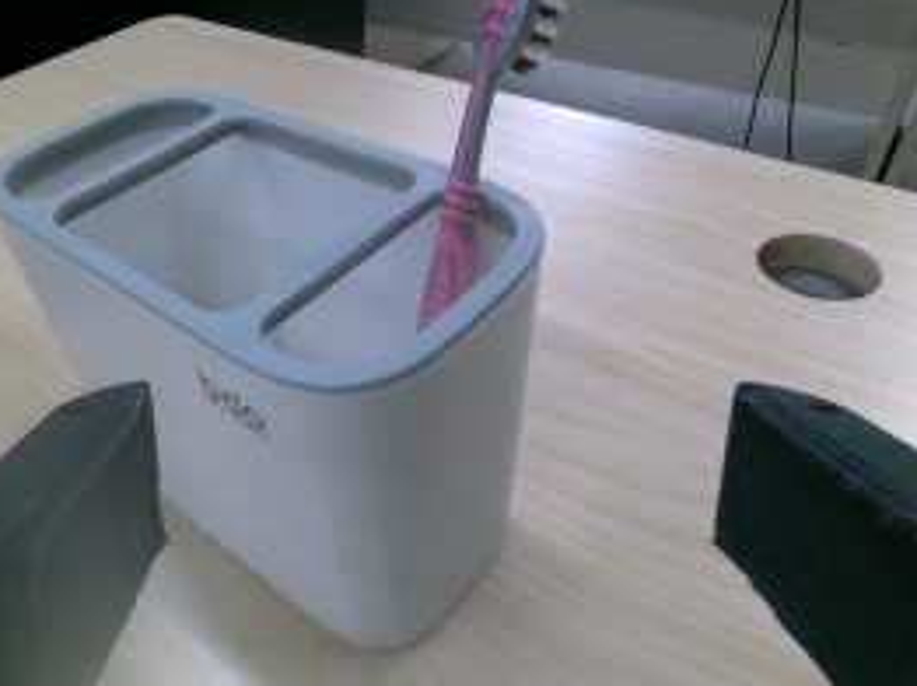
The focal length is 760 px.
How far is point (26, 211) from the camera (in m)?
0.194
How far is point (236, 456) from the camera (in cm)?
18.2
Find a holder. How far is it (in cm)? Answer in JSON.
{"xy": [334, 467], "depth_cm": 15.6}
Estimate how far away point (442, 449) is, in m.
0.166
